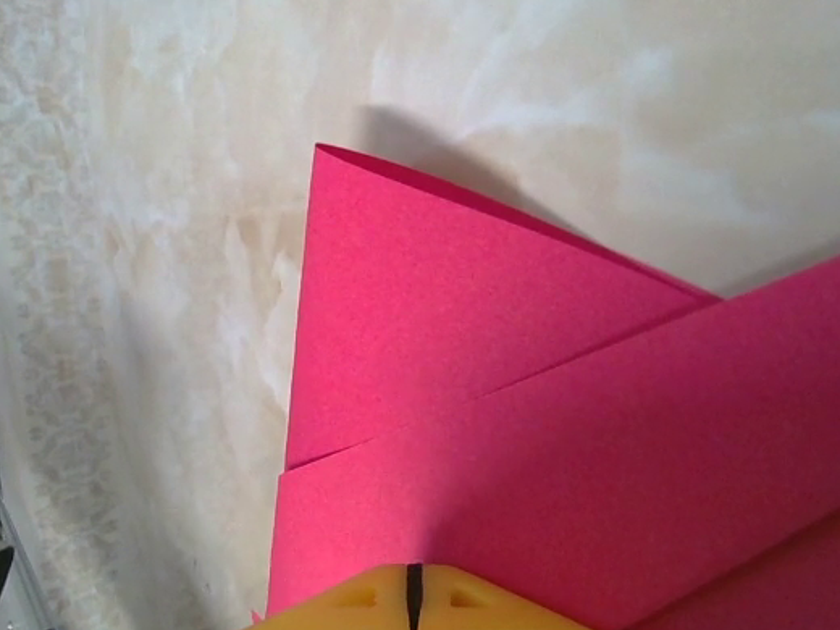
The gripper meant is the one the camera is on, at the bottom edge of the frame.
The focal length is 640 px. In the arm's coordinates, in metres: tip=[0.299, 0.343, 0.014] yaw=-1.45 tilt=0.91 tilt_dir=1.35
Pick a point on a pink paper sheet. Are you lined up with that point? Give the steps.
Pink paper sheet: pixel (443, 296)
Going straight down, the gripper lands at: (442, 589)
Gap right in the picture ≈ 0.004 m
Gap up in the picture ≈ 0.045 m
Picture right, in the arm's axes = (cos(yaw), sin(yaw)) = (cos(-1.45), sin(-1.45)) = (0.121, -0.993)
Picture up, in the arm's axes = (-sin(yaw), cos(yaw)) = (0.993, 0.121)
Move = gap right × picture right + gap up × picture up = 0.004 × (0.121, -0.993) + 0.045 × (0.993, 0.121) = (0.045, 0.001) m
Target = tip + move = (0.299, 0.343) + (0.045, 0.001) = (0.344, 0.344) m
Distance to move = √(0.045² + 0.001²) = 0.045 m
Lined up (within 0.02 m)? 0.045 ≥ 0.02, so no
